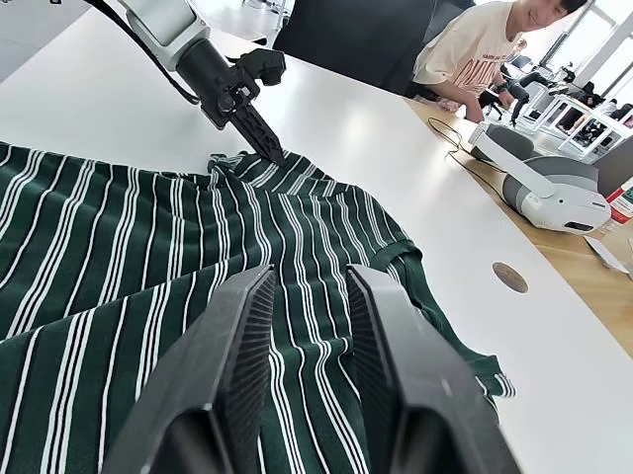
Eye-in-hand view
Of the spot at [303, 257] and the spot at [245, 436], which one is farther from the camera? the spot at [303, 257]
Does this frame include the white headset? Write 1 for yes and 0 for no. 1
